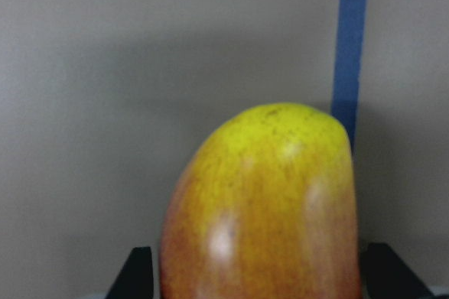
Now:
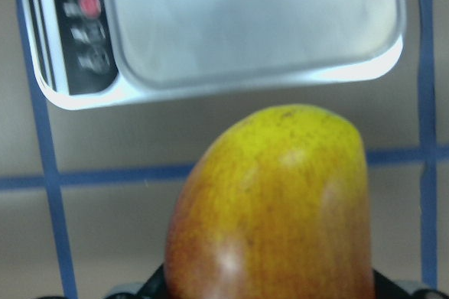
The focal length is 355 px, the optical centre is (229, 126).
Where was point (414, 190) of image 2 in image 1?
out of view
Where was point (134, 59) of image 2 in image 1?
out of view
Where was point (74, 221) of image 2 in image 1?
out of view
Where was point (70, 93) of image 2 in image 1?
out of view
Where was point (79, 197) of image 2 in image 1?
out of view
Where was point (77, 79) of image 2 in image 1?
out of view
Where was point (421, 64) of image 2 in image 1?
out of view
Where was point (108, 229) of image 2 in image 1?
out of view
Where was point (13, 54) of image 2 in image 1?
out of view
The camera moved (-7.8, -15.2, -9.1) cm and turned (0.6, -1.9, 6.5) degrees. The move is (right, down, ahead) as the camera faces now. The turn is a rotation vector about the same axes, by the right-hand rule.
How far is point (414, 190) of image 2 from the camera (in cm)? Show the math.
Match in image 1: out of view, so can't triangulate
Estimated depth ≈ 21.9 cm
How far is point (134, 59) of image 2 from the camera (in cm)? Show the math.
Match in image 1: out of view, so can't triangulate
Estimated depth ≈ 18.4 cm
